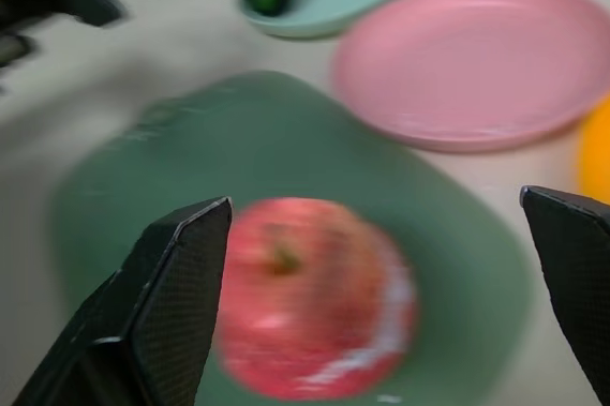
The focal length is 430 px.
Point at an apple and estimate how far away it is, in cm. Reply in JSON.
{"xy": [317, 302], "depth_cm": 13.9}
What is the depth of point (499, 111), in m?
0.269
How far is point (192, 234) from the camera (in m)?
0.076
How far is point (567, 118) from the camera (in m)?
0.239
